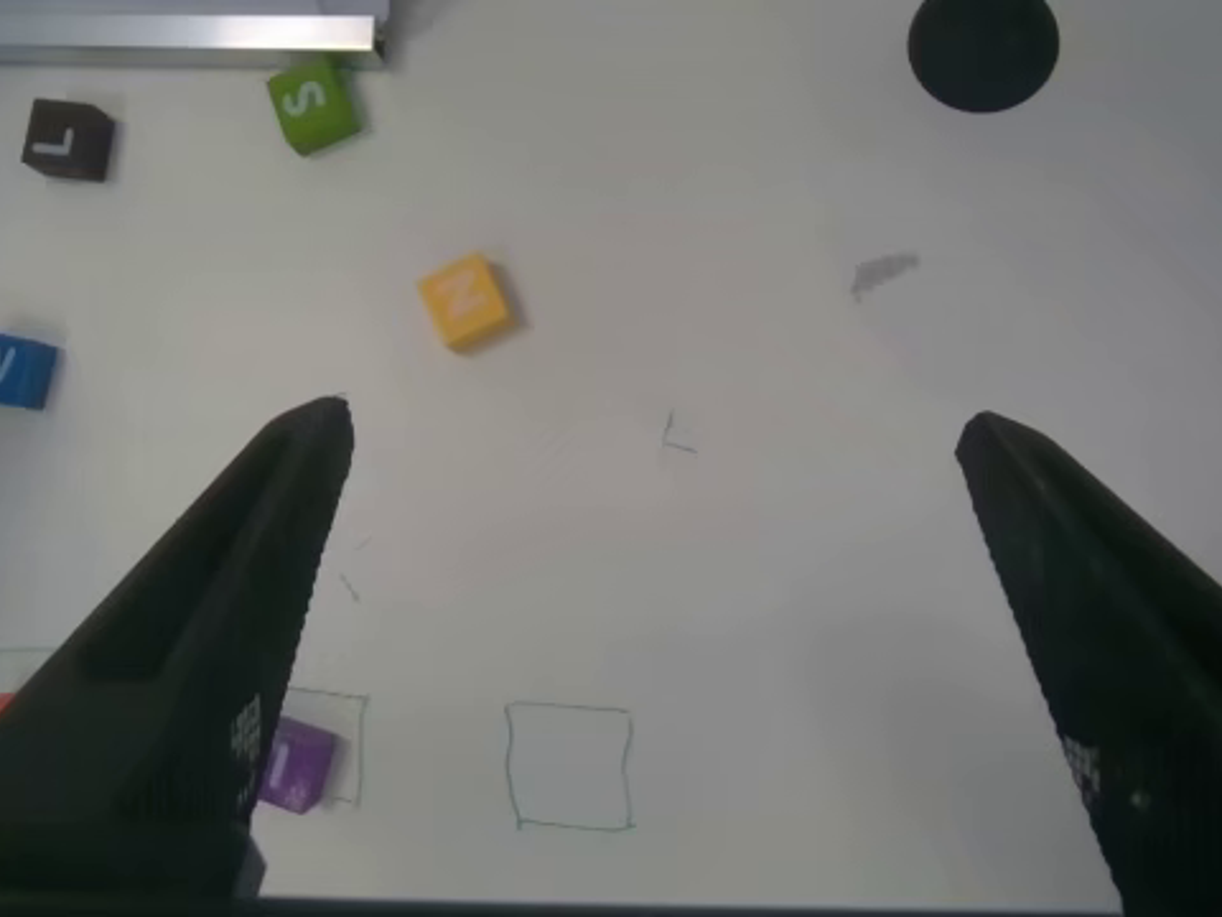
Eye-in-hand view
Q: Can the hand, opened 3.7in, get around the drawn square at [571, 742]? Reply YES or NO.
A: YES.
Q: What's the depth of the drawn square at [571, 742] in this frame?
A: Depth: 13in.
